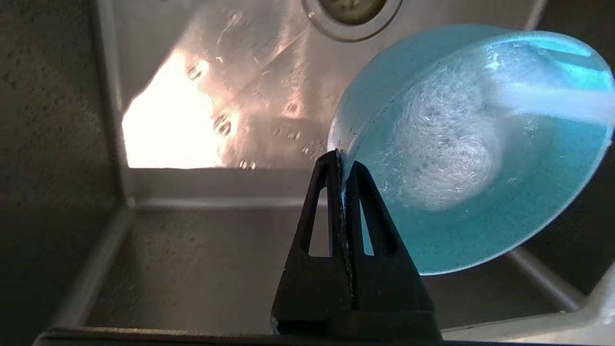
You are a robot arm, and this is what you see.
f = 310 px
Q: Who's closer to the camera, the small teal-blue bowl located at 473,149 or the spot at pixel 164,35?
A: small teal-blue bowl located at 473,149
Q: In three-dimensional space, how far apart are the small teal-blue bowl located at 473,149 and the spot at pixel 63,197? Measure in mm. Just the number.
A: 279
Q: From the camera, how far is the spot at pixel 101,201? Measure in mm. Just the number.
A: 304
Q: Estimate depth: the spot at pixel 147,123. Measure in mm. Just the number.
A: 348
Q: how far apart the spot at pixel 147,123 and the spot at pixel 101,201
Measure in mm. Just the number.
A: 97
